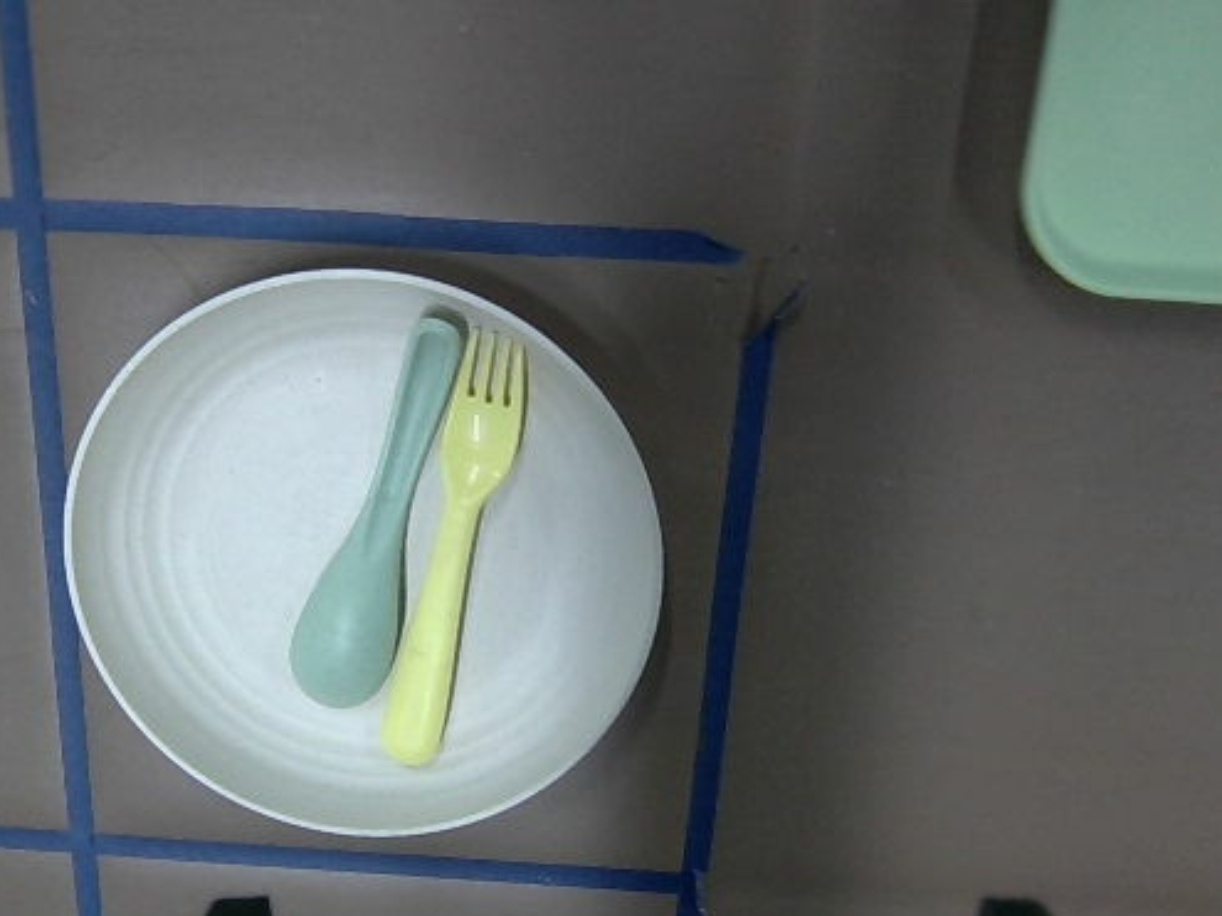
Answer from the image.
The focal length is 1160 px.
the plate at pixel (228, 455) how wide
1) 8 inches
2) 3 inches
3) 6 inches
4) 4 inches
1
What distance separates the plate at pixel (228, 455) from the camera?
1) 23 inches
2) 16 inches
2
